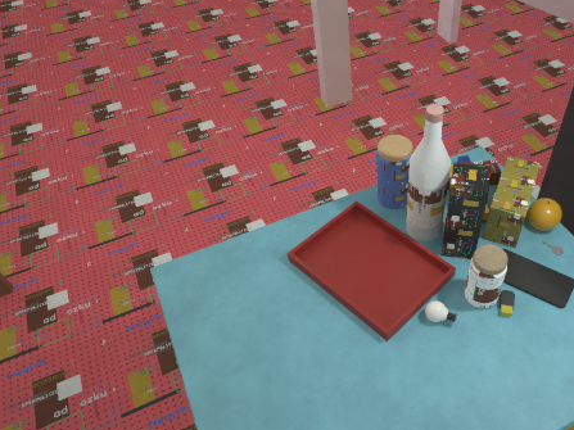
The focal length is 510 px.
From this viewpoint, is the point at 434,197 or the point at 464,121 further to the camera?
the point at 464,121

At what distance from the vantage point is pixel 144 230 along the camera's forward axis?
225.7 centimetres

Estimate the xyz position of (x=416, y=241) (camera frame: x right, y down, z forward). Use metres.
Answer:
(0.261, 0.054, 1.000)

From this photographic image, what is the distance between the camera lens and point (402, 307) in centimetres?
92.7

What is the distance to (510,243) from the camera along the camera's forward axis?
3.209ft

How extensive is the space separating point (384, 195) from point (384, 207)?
4.2 centimetres

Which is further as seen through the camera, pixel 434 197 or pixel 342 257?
pixel 342 257

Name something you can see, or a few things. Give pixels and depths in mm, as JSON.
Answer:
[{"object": "box", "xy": [511, 202], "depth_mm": 941}, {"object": "bottle", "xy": [428, 180], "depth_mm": 905}, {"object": "phone", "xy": [538, 280], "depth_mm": 913}]

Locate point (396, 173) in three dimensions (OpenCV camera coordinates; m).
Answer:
(0.222, -0.084, 1.018)

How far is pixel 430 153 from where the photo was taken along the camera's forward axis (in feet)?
2.885

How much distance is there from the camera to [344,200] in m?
1.140

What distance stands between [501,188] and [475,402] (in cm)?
42.3

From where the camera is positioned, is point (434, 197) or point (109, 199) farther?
point (109, 199)

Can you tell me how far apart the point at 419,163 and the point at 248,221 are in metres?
1.375

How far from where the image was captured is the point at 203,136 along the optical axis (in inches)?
104.15

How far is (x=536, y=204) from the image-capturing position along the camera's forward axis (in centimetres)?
98.0

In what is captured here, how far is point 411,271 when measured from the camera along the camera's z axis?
38.55 inches

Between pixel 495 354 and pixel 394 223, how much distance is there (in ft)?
1.151
